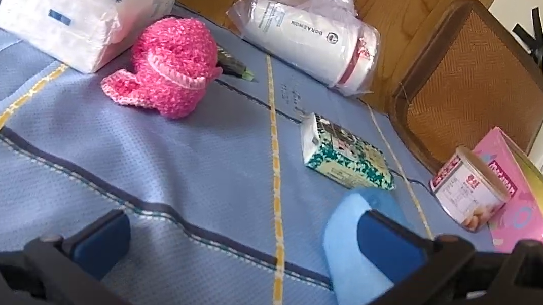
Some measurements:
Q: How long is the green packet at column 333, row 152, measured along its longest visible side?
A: Roughly 8.1 centimeters.
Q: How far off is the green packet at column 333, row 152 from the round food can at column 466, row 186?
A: Roughly 17.4 centimeters.
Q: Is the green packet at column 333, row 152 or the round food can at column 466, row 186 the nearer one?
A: The green packet.
